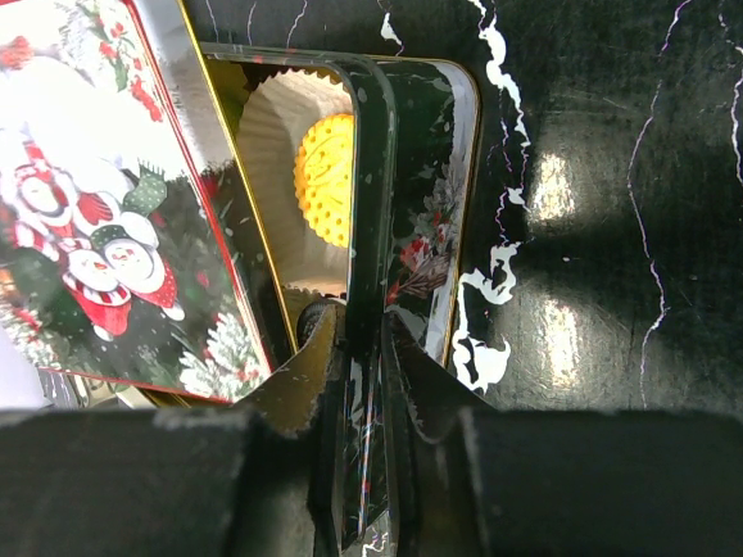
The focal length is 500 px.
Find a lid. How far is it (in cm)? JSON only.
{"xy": [108, 232], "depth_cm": 18.3}
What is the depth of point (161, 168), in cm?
15.2
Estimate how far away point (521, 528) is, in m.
0.029
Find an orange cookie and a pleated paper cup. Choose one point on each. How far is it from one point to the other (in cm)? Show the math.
Orange cookie: at (322, 175), depth ≈ 17.6 cm
Pleated paper cup: at (291, 100), depth ≈ 17.5 cm
Offset across the image ≈ 2.8 cm
Depth offset = 17.6 − 17.5 = 0.1 cm
Distance = √(offset across the image² + depth offset²) = √(2.8² + 0.1²) = 2.8 cm
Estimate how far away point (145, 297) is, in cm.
19.2
